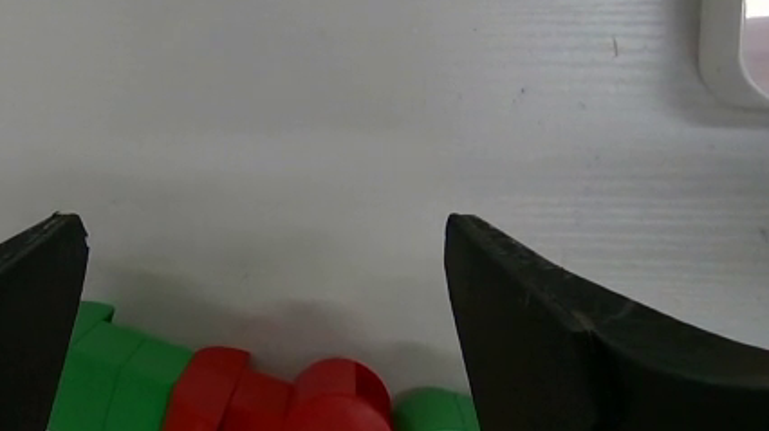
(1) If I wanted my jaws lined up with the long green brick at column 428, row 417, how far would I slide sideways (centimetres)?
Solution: Right by 5.4 centimetres
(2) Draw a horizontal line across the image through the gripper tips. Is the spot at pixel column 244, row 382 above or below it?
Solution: Below
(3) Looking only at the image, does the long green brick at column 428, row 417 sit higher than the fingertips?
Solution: No
